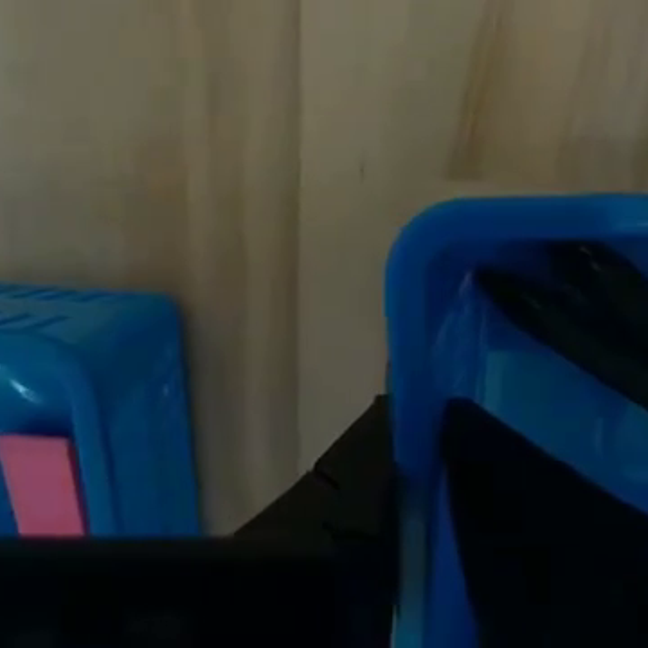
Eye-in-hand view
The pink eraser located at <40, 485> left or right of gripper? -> Left
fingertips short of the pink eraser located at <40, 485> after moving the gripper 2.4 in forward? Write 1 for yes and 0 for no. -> 0
